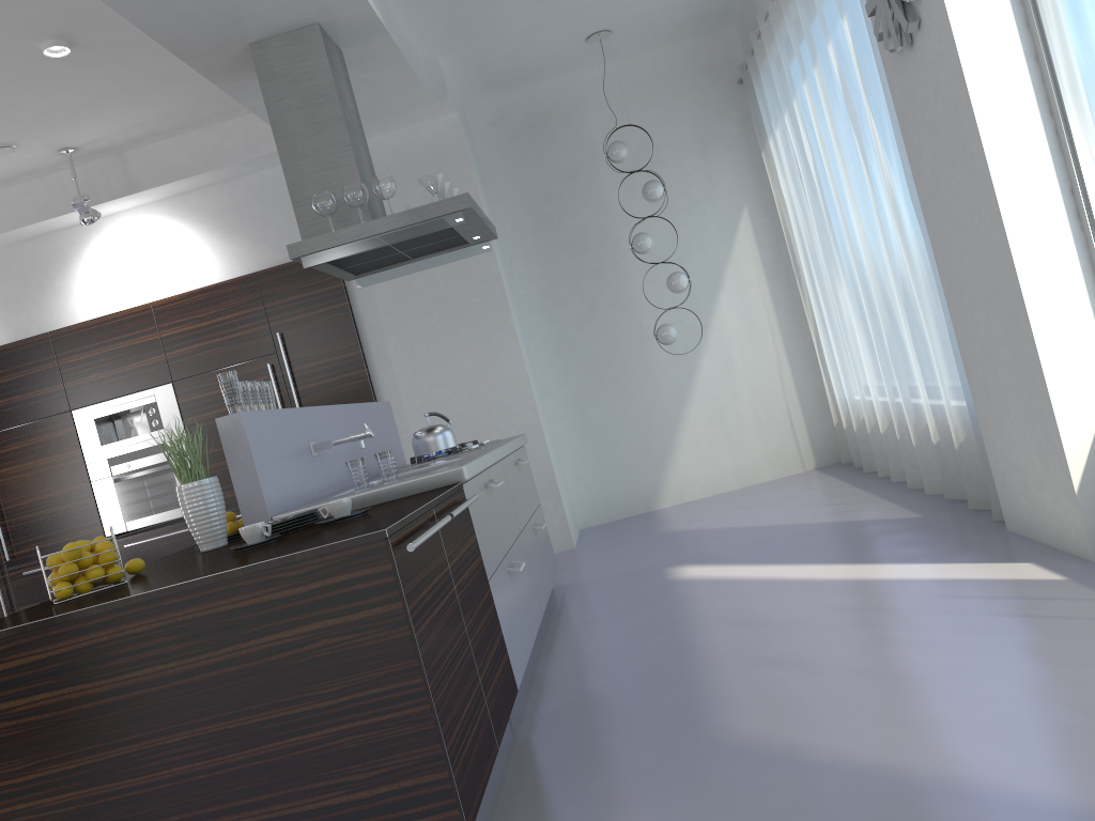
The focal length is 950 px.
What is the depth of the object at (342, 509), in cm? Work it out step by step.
Edge pixels: (316, 523), (369, 507)
Real span ≈ 17.4 cm
Span in pixels = √((369 − 316)² + (523 − 507)²) = 55 px
Distance = focal length × real span ÷ span in pixels = 950 × 17.4 ÷ 55 = 300.5 cm
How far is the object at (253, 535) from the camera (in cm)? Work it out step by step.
Edge pixels: (232, 551), (276, 535)
Real span ≈ 14.3 cm
Span in pixels = √((276 − 232)² + (551 − 535)²) = 47 px
Distance = focal length × real span ÷ span in pixels = 950 × 14.3 ÷ 47 = 289.0 cm
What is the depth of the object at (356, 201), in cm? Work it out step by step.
Edge pixels: (354, 183), (362, 223)
Real span ≈ 19.6 cm
Span in pixels = √((362 − 354)² + (223 − 183)²) = 41 px
Distance = focal length × real span ÷ span in pixels = 950 × 19.6 ÷ 41 = 454.1 cm
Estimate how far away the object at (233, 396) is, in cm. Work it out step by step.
Edge pixels: (229, 382), (233, 413)
Real span ≈ 11.5 cm
Span in pixels = √((233 − 229)² + (413 − 382)²) = 31 px
Distance = focal length × real span ÷ span in pixels = 950 × 11.5 ÷ 31 = 352.4 cm
